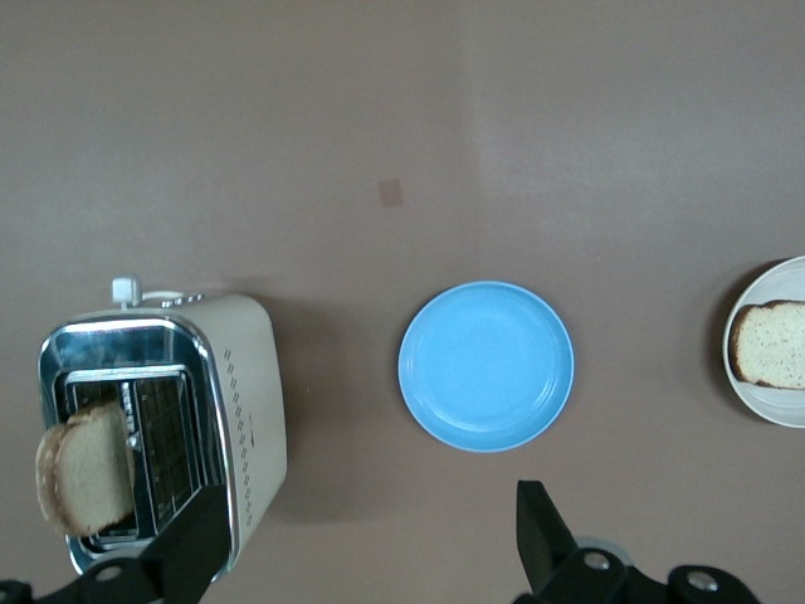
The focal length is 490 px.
(1) Along the approach vector, what's the offset from the TCP to the blue plate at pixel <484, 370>? Report lengths in inches.
Solution: Approximately 15.8 in
(2) I need to know whether the toaster is less than 20 in from the hand's fingertips. Yes or no?
Solution: Yes
(3) From the jaws, how far left or right is the blue plate? Report lengths in inches.
Solution: Right by 4.0 in
(4) do i go right to grab the toast slice at pixel <84, 459>? Yes or no?
Solution: No
(5) The toast slice at pixel <84, 459>: how far in front of the fingers, along the direction the hand points? Report lengths in inches.
Solution: Approximately 8.4 in
